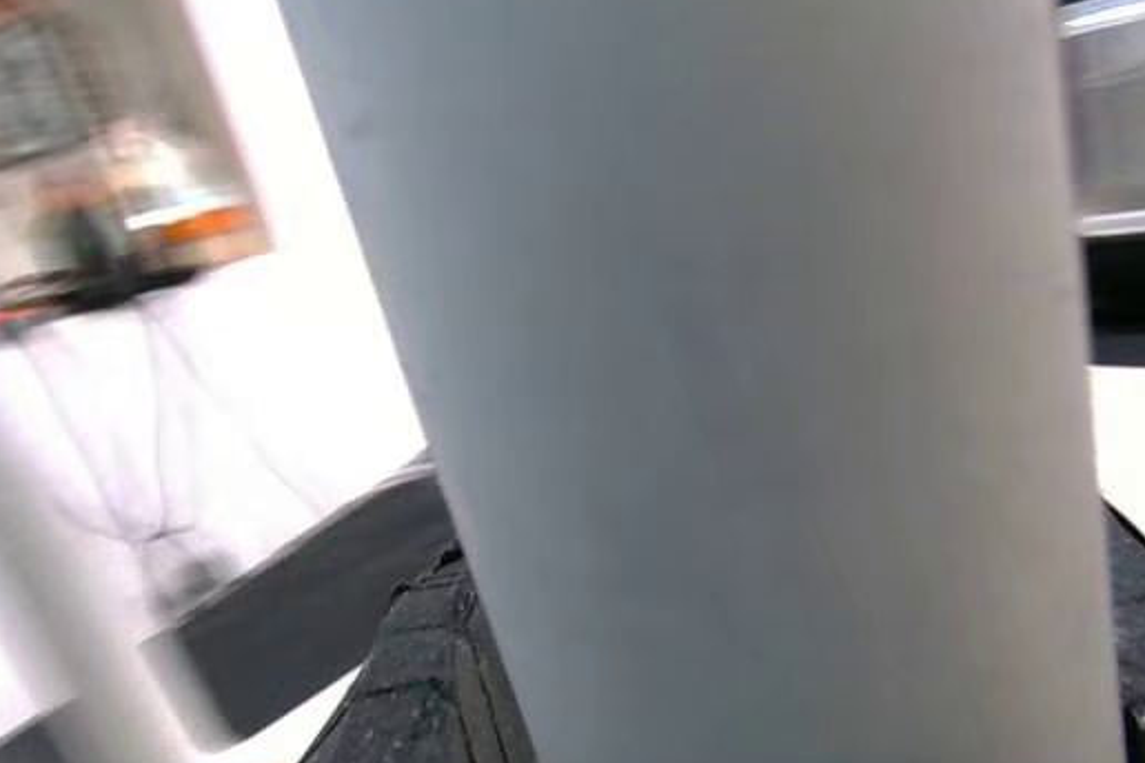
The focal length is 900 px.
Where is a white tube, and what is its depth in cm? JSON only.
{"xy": [704, 171], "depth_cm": 4.4}
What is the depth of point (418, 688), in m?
0.066
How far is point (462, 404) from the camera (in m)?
0.052
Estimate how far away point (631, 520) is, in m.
0.050
